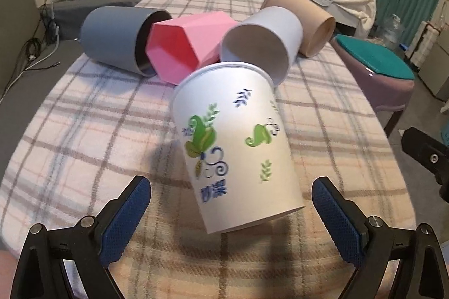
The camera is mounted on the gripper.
Query: Which direction, right or left as seen in the image, should the white paper cup near (228, 121) be nudged to get it farther from the grey cylinder near (114, 35)?
Result: Right.
Query: Would a depth camera at this viewpoint give the white paper cup near (228, 121) a lesser depth reading than the grey cylinder near (114, 35)?
Result: Yes.
Query: Assuming the grey cylinder near (114, 35) and the white paper cup near (228, 121) were identical in real size, which would cover more pixels, the grey cylinder near (114, 35) or the white paper cup near (228, 121)?
Result: The white paper cup.
Query: Suppose the image is rotated so its right edge becomes the top edge. Would the grey cylinder near (114, 35) be below or above the white paper cup near (228, 121)?
Result: Below.
Query: If y grows downward from the top of the photo, does the grey cylinder near (114, 35) have a bigger y than the white paper cup near (228, 121)?
Result: No.
